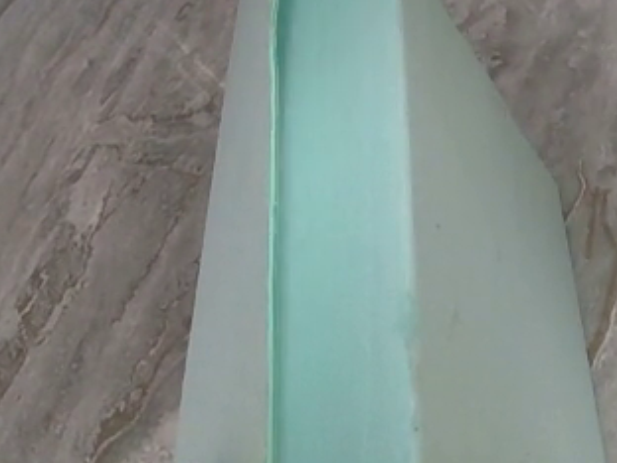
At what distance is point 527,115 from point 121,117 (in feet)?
0.78

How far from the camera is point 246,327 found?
0.11m

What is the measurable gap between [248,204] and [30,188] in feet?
1.14

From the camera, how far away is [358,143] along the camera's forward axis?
0.12 m

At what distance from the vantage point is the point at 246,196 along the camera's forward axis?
12.0 centimetres

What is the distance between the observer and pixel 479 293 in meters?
0.13

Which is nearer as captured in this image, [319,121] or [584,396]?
[319,121]

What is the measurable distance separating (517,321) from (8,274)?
1.036ft

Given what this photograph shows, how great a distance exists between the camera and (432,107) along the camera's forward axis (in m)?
0.14

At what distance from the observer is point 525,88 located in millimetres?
255

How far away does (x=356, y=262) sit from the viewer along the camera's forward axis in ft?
0.35

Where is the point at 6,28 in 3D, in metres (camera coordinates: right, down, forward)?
(-0.238, -0.160, 0.611)

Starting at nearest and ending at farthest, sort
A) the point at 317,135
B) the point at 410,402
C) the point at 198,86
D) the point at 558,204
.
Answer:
the point at 410,402 → the point at 317,135 → the point at 558,204 → the point at 198,86

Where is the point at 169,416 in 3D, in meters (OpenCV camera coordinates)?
(-0.049, 0.065, 0.271)

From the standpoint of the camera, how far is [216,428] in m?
0.10

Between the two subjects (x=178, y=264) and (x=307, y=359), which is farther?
(x=178, y=264)

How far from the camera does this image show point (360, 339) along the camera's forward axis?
0.332 ft

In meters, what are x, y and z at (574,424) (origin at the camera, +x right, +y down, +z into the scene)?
(0.056, 0.041, 0.164)

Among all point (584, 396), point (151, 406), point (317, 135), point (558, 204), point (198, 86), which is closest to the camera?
point (317, 135)

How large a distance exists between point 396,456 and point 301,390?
0.049 feet

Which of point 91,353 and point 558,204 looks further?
point 91,353

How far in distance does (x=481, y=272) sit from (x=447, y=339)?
2.7cm
